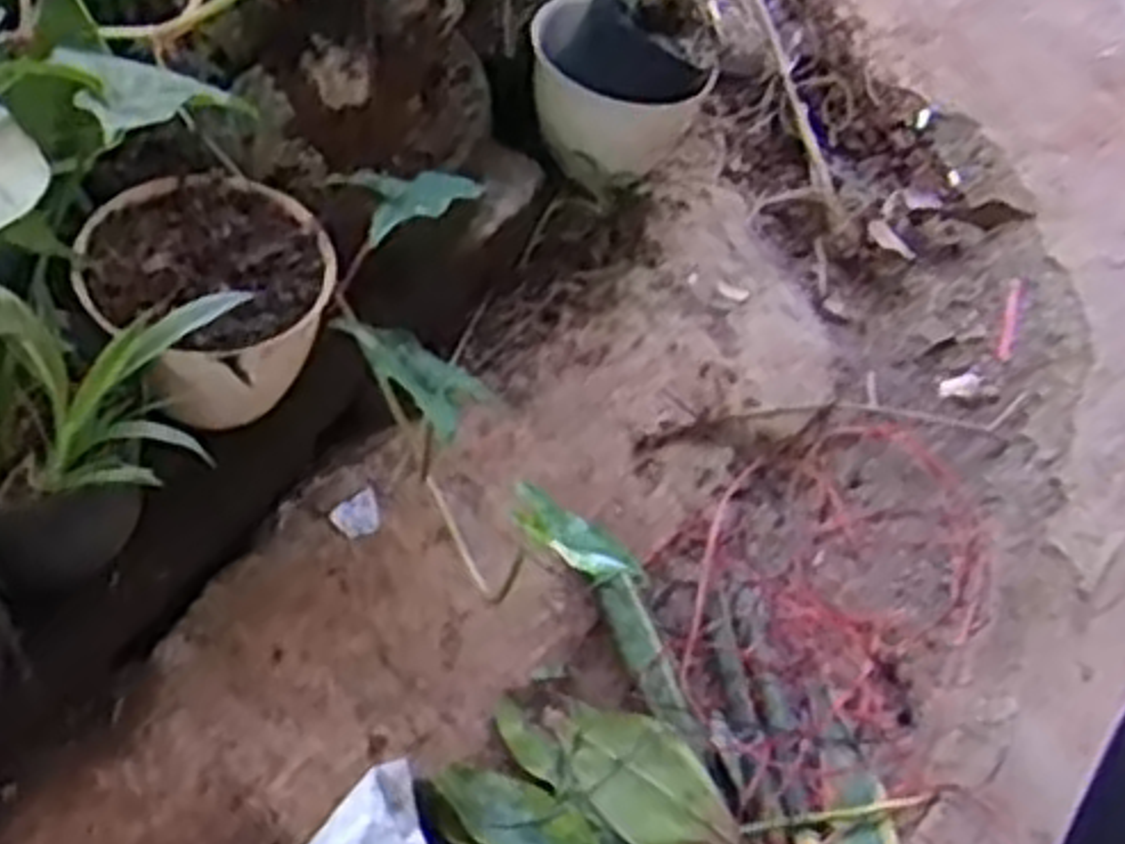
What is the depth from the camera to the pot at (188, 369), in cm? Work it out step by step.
Opposite edges: (70, 278), (339, 278)
Physical span across the line of sight ≈ 16.6 cm
Span in pixels = 339 - 70 = 269 px
Focal length ≈ 1350 px
Depth = focal length × physical span / span in pixels = 1350 × 16.6 / 269 = 83.3 cm
